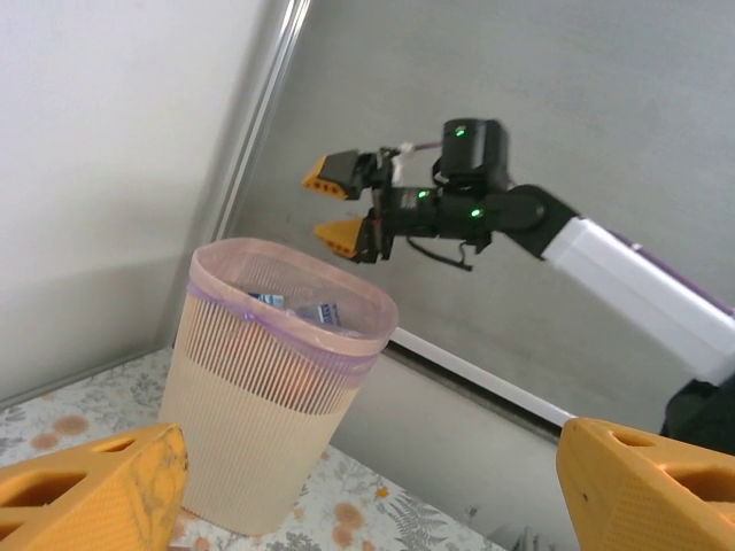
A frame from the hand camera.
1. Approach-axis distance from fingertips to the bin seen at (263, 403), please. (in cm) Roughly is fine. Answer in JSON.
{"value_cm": 31}
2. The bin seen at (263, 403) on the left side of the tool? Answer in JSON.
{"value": true}
